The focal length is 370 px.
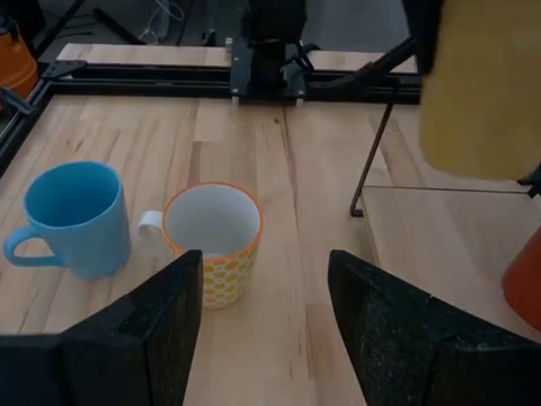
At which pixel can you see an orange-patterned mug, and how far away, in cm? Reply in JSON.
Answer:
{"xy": [212, 244], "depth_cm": 33.8}

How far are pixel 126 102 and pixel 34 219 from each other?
0.343 meters

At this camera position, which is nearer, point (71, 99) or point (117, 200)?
point (117, 200)

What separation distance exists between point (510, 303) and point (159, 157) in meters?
0.439

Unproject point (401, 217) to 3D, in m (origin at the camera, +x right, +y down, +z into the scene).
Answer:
(0.142, 0.015, 0.410)

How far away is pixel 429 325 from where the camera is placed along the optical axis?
6.6cm

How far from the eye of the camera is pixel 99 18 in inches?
113.68

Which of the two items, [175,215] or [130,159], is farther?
[130,159]

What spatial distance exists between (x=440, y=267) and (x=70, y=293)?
0.372m

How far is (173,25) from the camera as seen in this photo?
2874 mm

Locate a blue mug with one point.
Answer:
(79, 220)

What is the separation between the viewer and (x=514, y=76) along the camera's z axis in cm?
21.4

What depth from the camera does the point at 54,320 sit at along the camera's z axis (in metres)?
0.336

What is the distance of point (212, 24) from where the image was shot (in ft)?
9.269

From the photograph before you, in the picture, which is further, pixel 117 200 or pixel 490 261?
pixel 490 261

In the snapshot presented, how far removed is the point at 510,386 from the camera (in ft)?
0.161

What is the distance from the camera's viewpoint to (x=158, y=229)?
0.311 meters

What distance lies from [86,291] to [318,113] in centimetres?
43.9

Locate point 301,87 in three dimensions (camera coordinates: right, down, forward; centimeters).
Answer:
(5.0, -19.2, 61.5)
